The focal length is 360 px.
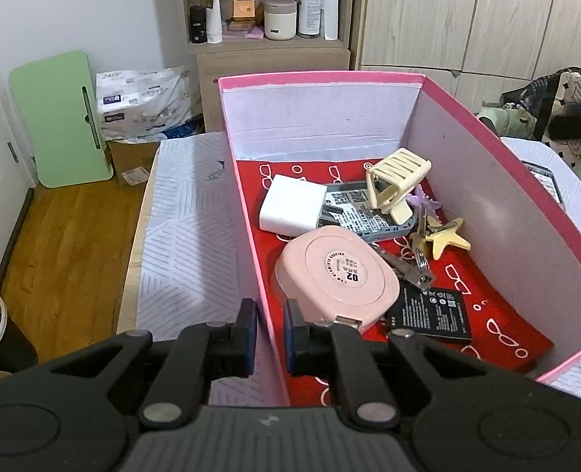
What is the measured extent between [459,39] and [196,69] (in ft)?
3.00

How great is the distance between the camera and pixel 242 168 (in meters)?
0.33

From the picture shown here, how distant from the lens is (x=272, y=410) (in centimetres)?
6.2

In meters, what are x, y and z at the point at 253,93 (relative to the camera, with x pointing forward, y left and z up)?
(0.306, 0.032, 0.126)

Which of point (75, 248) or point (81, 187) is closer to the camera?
point (75, 248)

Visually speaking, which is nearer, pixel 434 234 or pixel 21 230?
pixel 434 234

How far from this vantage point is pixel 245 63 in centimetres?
99.1

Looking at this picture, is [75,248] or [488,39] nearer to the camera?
[488,39]

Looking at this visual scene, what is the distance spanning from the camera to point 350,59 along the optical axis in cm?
105.3

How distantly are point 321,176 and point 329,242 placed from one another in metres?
0.11

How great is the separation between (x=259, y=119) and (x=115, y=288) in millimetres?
1014

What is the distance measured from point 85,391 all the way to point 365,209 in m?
0.26

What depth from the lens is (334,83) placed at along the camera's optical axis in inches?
12.38

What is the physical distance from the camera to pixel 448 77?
3.642 ft

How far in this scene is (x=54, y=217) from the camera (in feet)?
4.34

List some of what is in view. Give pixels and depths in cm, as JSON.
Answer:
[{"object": "pink box", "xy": [518, 184], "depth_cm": 23.7}, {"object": "white patterned cover", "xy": [186, 233], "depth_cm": 30.3}, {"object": "red patterned liner", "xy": [504, 326], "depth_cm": 24.0}, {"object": "white charger block", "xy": [292, 206], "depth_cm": 27.0}]

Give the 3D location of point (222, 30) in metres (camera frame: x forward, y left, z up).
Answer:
(1.007, 0.205, 0.647)

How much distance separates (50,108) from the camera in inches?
47.66
